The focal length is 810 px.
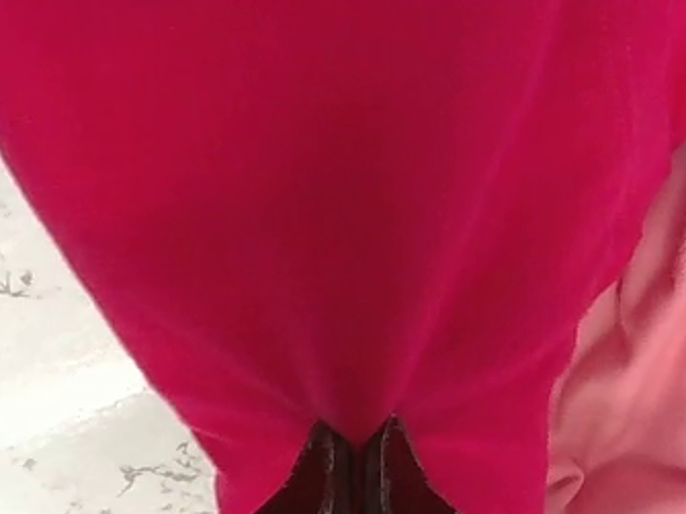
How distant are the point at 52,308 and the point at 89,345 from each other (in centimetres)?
1.5

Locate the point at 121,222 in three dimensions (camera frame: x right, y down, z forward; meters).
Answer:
(-0.044, -0.007, 0.163)

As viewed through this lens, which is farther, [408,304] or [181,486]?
[181,486]

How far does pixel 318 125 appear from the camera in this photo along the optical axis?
0.16 metres

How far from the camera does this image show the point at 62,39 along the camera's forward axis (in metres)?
0.15

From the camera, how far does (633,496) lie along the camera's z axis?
0.731 ft

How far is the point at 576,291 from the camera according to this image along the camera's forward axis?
177 millimetres

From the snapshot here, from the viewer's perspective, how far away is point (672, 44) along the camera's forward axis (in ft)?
0.60

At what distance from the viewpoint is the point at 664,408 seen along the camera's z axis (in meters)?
0.22

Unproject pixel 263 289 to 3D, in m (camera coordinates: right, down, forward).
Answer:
(-0.015, 0.007, 0.156)

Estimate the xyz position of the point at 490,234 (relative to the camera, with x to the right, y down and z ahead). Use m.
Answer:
(0.030, -0.004, 0.165)

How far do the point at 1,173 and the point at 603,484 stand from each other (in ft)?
0.62

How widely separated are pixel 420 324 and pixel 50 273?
12.2 centimetres

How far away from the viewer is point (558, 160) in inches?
6.64

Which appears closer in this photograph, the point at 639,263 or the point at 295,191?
the point at 295,191

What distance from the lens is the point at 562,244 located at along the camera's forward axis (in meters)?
0.17

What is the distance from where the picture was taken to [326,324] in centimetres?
15.3

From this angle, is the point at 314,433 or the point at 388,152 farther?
the point at 388,152

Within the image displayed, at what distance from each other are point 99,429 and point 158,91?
0.421 feet

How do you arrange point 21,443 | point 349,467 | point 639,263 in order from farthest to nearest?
1. point 21,443
2. point 639,263
3. point 349,467

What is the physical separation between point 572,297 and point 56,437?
16.0cm

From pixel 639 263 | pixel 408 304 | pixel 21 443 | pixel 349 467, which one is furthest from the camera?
pixel 21 443
